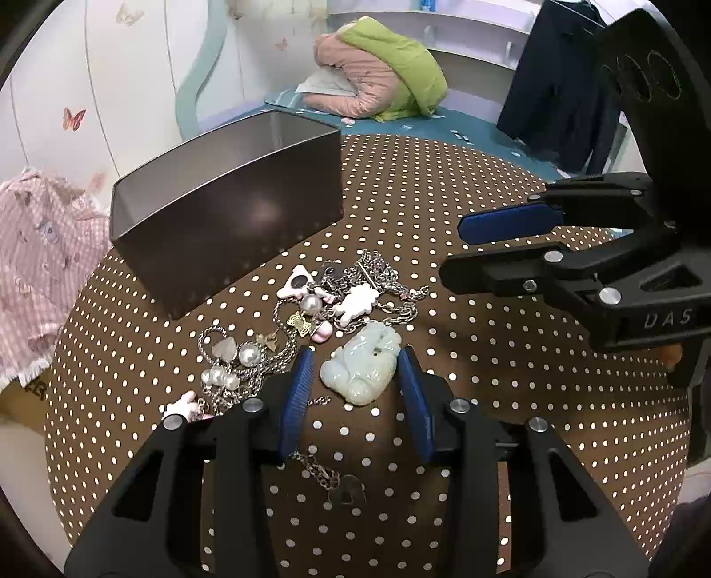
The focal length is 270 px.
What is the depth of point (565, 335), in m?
0.133
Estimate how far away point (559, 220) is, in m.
0.108
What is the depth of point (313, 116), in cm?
114.0
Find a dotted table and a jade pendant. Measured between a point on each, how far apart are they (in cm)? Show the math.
Dotted table: pixel (511, 377), depth: about 12.0 cm
Jade pendant: pixel (362, 368), depth: about 11.6 cm
Gap in the image plane: about 7.9 cm
Depth gap = 12.0 - 11.6 = 0.4 cm
Straight-line distance = sqrt(gap in the image plane^2 + depth gap^2) = sqrt(7.9^2 + 0.4^2) = 7.9 cm
